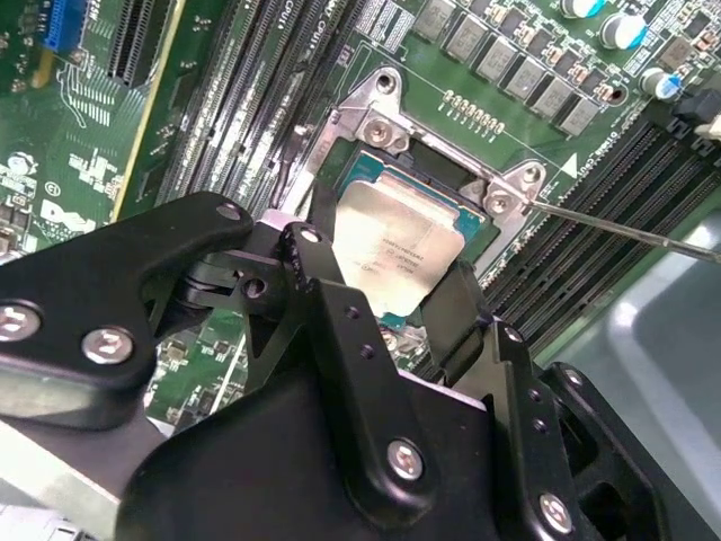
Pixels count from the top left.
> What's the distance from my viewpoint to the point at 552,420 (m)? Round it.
It's 0.09 m away.
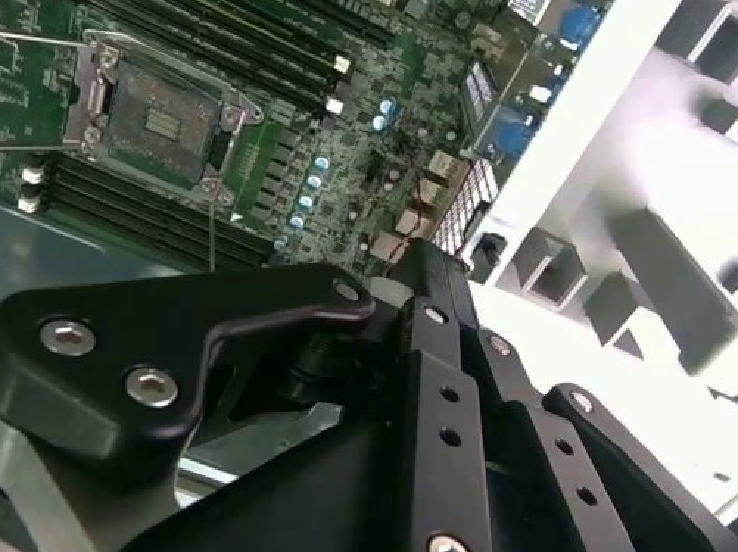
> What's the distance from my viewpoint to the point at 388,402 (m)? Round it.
It's 0.10 m away.
